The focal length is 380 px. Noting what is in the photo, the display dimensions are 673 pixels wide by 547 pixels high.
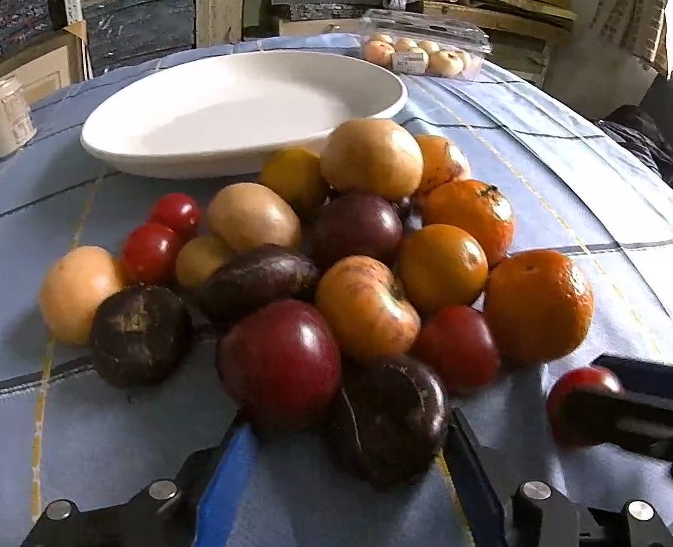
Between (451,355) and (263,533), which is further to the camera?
(451,355)

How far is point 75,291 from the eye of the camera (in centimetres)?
12.9

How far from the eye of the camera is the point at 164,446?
0.11 metres

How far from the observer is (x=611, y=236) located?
217 millimetres

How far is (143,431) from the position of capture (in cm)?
11.7

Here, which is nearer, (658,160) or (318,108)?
(318,108)

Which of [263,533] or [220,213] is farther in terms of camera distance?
[220,213]

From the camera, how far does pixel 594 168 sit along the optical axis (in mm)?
291

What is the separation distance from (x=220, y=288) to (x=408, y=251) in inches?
2.80

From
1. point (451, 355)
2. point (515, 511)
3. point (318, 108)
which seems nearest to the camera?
point (515, 511)

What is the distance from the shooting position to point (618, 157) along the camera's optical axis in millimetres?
319

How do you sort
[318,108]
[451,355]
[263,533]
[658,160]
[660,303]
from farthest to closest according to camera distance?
1. [658,160]
2. [318,108]
3. [660,303]
4. [451,355]
5. [263,533]

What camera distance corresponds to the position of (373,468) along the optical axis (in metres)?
0.10

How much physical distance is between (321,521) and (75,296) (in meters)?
0.13

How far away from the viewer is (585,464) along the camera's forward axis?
0.361 feet

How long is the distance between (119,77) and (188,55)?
113 mm

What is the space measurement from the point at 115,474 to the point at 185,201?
0.13m

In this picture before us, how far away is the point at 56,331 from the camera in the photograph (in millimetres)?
129

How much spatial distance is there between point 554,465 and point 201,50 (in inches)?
26.06

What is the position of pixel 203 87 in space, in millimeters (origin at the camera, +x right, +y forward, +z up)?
(-134, 332, 190)

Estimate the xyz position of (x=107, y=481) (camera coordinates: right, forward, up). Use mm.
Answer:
(-84, 102, -71)

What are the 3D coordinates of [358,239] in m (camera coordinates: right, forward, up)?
(0.008, 0.146, 0.013)

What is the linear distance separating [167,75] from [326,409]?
0.36m
